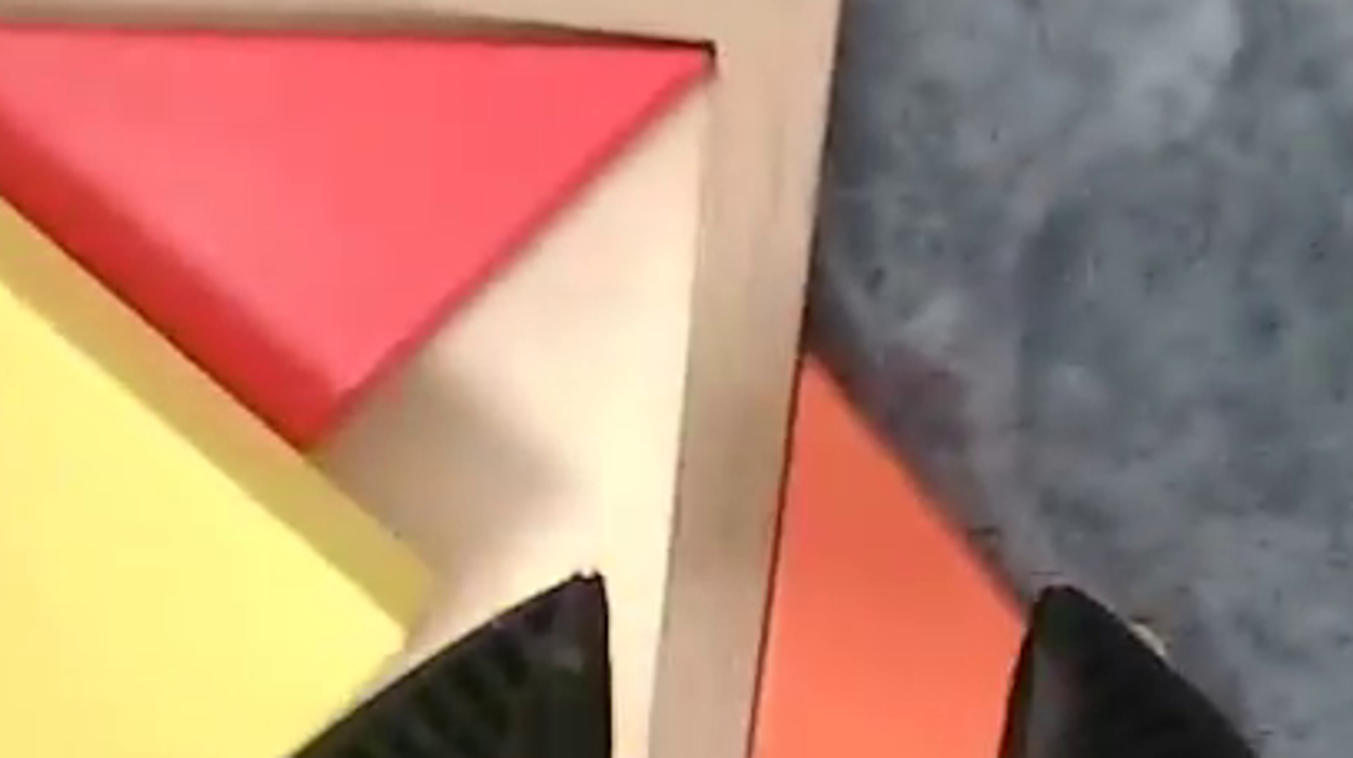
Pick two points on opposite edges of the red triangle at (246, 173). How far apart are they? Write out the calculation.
Actual span: about 3.2 cm
Edges: (239, 398), (251, 33)
Span in the image = sqrt((251 - 239)^2 + (398 - 33)^2) = 365 px
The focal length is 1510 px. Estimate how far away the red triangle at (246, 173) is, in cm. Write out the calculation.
Depth = focal length * actual span / span in the image = 1510 * 3.2 / 365 = 13.2 cm
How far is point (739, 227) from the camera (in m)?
0.13
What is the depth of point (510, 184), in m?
0.13
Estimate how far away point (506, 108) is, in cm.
12.8
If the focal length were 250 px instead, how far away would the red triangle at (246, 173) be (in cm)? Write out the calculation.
Depth = focal length * actual span / span in the image = 250 * 3.2 / 365 = 2.2 cm
